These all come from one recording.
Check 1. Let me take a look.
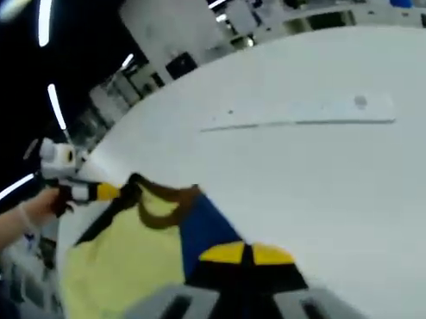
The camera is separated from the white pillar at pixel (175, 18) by 76.8 inches.
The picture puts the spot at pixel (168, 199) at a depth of 8.8 inches.
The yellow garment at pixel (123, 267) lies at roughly 7.1 inches from the camera.
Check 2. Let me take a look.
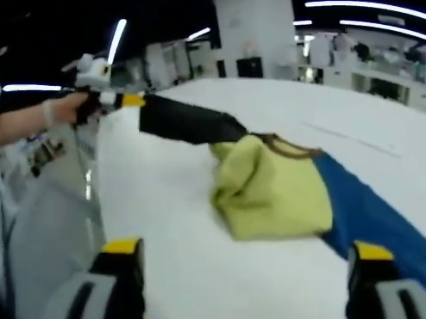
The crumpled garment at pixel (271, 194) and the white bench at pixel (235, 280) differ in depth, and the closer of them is the white bench.
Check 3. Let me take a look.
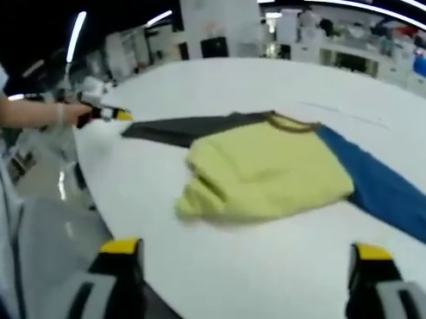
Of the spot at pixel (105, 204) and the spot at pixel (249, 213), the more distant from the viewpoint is the spot at pixel (105, 204).
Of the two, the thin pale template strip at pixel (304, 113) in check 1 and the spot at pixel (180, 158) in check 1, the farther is the spot at pixel (180, 158) in check 1.
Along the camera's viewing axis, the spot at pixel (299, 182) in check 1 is 5.6 inches out.
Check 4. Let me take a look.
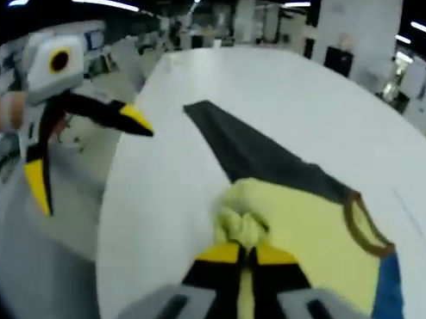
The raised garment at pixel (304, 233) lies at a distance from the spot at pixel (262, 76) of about 27.4 inches.
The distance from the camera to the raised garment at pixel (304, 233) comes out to 8.5 inches.
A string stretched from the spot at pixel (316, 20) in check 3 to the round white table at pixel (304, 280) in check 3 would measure 192.3 inches.
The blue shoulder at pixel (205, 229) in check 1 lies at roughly 6.1 inches from the camera.
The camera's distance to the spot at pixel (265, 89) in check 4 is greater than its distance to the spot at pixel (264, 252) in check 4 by 19.9 inches.
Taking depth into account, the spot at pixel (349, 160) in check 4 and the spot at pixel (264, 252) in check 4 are 14.2 inches apart.
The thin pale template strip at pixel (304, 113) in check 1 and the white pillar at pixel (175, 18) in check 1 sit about 106.3 inches from each other.
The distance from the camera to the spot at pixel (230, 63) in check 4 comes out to 35.2 inches.
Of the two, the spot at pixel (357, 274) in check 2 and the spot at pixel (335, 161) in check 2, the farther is the spot at pixel (335, 161) in check 2.
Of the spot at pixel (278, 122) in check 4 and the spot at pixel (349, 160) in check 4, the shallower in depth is the spot at pixel (349, 160) in check 4.
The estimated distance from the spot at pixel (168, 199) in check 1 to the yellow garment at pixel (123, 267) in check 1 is 4.5 inches.
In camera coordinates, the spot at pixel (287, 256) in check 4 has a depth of 3.4 inches.
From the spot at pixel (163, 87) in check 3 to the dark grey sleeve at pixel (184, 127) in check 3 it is 21.7 inches.
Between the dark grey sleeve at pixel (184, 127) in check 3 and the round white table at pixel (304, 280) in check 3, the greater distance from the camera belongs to the dark grey sleeve.
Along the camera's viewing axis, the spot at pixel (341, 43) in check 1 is 12.0 inches out.
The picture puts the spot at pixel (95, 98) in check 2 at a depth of 12.2 inches.
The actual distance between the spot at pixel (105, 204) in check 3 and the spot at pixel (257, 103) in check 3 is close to 19.4 inches.
